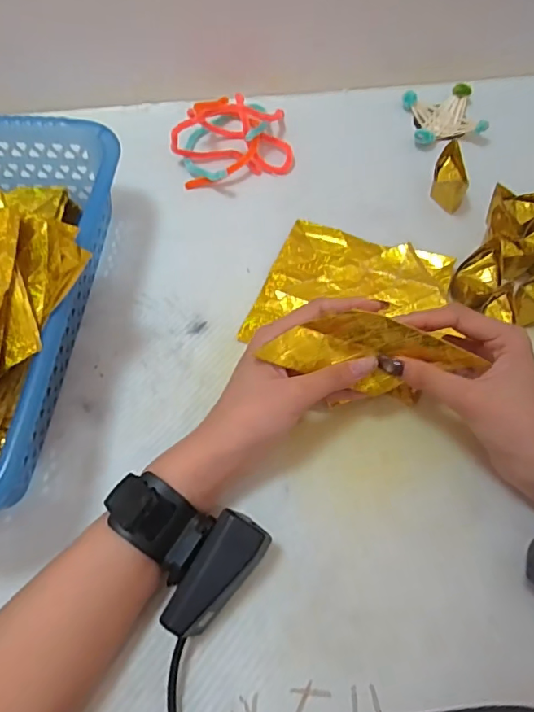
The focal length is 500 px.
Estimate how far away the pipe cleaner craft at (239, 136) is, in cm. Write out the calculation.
Edge pixels: (170, 148), (284, 130)
Physical span ~ 11.5 cm
Span in the image = sqrt((284 - 170)**2 + (148 - 130)**2) = 115 px
Depth = focal length * physical span / span in the image = 500 * 11.5 / 115 = 50.0 cm
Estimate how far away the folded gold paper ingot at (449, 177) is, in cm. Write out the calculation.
Edge pixels: (457, 140), (445, 212)
Physical span ~ 7.0 cm
Span in the image = sqrt((457 - 445)**2 + (212 - 140)**2) = 73 px
Depth = focal length * physical span / span in the image = 500 * 7.0 / 73 = 47.9 cm
